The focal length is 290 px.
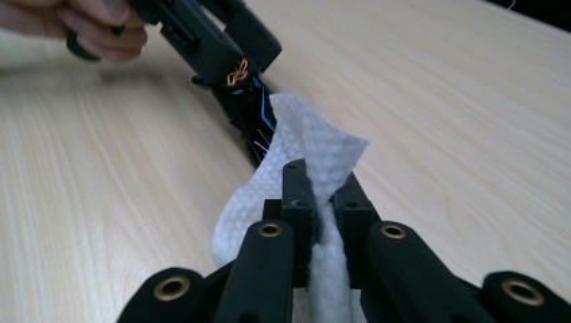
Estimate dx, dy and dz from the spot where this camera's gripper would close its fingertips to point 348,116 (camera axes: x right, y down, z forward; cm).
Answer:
(4.3, -4.3, 12.7)

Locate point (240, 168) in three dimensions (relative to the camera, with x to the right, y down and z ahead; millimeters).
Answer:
(-30, 5, 199)

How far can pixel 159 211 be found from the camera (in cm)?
17.5

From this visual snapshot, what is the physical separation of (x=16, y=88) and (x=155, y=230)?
0.20m

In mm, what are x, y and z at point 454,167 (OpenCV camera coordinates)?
(121, 4, 209)

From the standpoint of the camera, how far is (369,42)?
1.059 feet

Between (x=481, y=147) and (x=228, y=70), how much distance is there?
19.7 centimetres

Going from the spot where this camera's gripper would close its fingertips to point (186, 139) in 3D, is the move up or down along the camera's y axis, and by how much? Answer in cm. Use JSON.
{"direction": "up", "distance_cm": 2.3}

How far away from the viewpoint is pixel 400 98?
0.26 meters

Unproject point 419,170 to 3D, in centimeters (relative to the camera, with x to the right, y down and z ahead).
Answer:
(9.5, 0.6, 20.6)

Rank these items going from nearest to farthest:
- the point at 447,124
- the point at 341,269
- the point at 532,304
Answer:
the point at 532,304, the point at 341,269, the point at 447,124

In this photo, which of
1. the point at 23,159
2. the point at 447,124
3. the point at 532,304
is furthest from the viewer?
the point at 447,124

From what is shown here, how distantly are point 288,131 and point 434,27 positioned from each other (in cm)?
34.7

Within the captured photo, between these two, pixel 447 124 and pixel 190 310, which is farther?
pixel 447 124

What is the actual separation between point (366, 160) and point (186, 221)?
12.7 cm

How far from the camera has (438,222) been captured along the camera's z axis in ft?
0.59

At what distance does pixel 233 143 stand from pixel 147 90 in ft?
0.33

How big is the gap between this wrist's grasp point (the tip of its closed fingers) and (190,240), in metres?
0.09

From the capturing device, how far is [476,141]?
0.23 metres

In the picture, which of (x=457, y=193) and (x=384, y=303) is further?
(x=457, y=193)

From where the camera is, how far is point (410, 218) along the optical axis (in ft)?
0.59

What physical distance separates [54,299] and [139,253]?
0.04 m

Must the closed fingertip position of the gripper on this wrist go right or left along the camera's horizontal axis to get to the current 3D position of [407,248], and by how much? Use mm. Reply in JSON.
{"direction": "right", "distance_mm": 17}

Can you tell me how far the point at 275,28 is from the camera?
333 millimetres

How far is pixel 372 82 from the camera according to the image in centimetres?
27.2

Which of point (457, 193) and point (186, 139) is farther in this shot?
point (186, 139)

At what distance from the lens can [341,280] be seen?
2.80 inches
